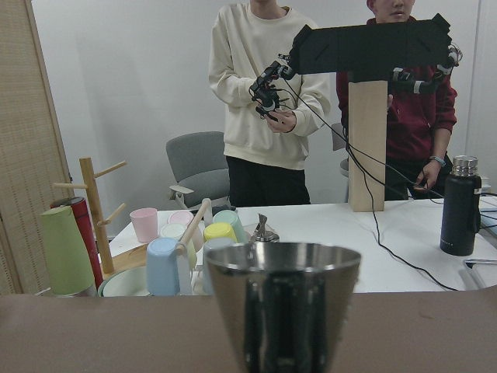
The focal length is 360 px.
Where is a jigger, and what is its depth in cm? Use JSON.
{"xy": [283, 293], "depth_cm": 22.1}
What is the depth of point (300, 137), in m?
1.523
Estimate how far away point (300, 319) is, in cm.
22.4
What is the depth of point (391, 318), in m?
0.487
